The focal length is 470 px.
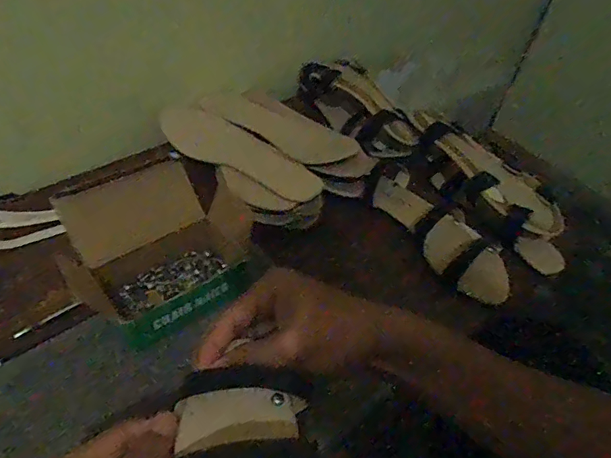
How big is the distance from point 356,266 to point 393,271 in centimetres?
4.2

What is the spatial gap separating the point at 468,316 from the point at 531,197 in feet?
0.53

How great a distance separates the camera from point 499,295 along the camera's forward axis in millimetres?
499

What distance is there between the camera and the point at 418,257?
53.2cm

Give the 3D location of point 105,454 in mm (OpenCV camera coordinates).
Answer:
(-115, 129, 271)

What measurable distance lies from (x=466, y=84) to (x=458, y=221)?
0.16m

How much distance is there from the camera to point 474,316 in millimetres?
491

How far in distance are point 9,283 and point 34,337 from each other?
0.08 m

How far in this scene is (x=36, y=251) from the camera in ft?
1.62

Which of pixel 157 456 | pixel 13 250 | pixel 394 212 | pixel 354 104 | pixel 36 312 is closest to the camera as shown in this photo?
pixel 157 456

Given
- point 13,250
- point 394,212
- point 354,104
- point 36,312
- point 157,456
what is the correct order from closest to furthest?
point 157,456, point 36,312, point 13,250, point 394,212, point 354,104

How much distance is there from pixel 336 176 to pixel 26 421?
1.278 feet

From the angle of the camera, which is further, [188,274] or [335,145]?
[335,145]

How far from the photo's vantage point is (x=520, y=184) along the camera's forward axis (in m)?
0.54

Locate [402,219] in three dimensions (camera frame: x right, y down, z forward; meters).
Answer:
(0.115, -0.012, 0.564)

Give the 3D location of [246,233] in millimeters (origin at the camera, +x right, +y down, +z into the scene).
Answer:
(-64, 5, 513)

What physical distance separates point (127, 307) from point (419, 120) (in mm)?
413

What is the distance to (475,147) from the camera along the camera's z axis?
1.897ft

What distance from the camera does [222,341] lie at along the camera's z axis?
0.32m

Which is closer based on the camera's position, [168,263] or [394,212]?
[168,263]

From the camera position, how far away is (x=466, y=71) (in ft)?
1.75

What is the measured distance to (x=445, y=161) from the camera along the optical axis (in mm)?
573
